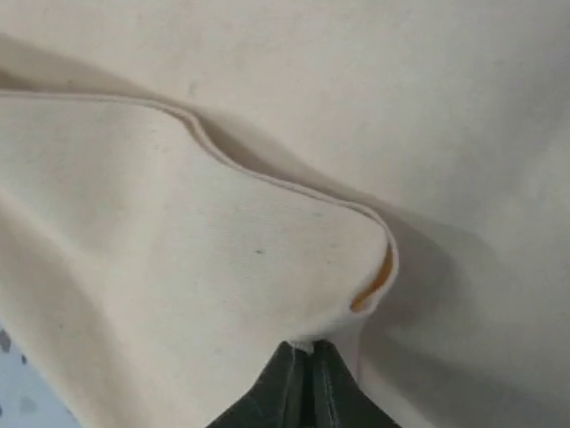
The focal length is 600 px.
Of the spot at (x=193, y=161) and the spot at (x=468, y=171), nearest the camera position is the spot at (x=468, y=171).
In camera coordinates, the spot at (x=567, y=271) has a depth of 12 centimeters.
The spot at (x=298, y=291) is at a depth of 15 centimeters.
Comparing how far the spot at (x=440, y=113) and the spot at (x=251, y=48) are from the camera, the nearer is the spot at (x=440, y=113).
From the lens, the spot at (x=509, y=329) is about 13 centimeters away.
